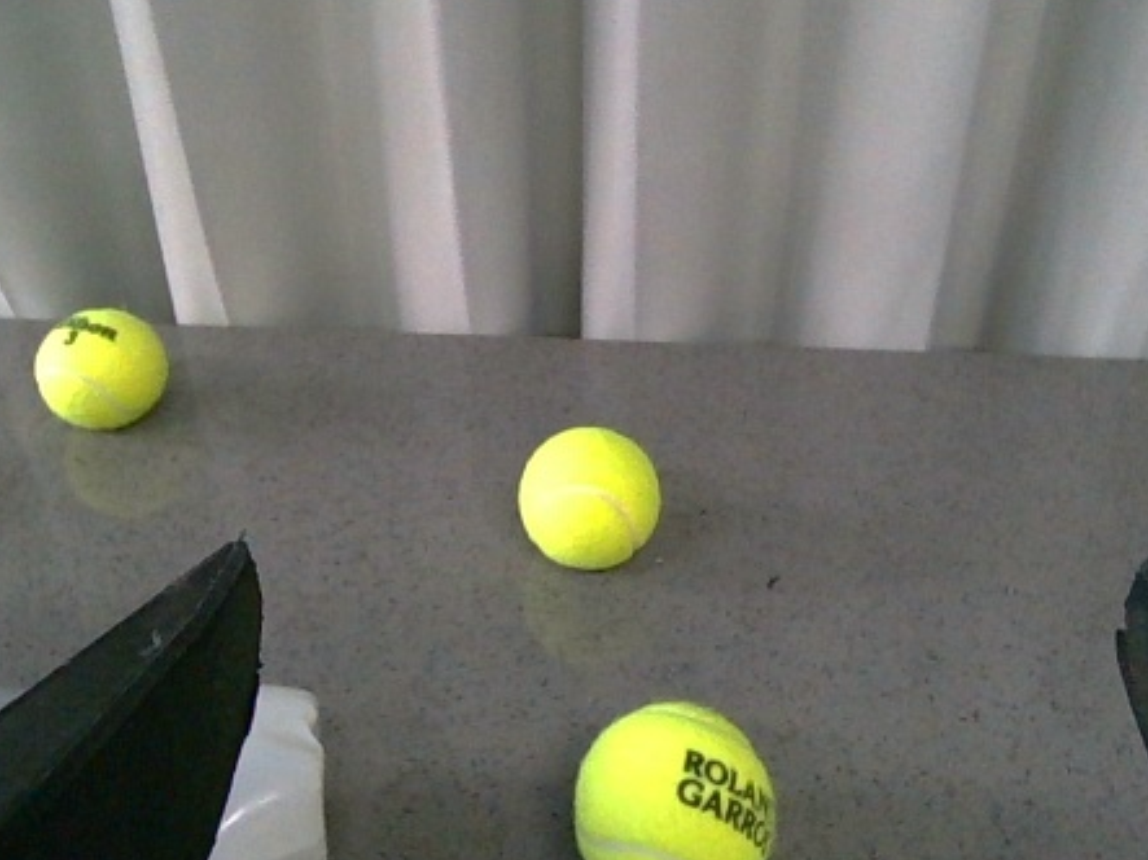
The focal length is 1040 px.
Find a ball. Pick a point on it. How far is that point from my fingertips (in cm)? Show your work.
Where the fingertips would meet: at (670, 578), depth ≈ 10.0 cm
Ball: at (677, 814), depth ≈ 32.9 cm
Ahead = object depth − fingertip depth = 32.9 − 10.0 = 22.9 cm
Right of the fingertips ≈ 2.0 cm
Down from the fingertips ≈ 12.7 cm
Straight-line distance = √(ahead² + right² + down²) = √(22.9² + 2.0² + 12.7²) = 26.3 cm
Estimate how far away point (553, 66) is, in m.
0.64
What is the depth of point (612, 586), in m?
0.50
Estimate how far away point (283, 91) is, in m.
0.66
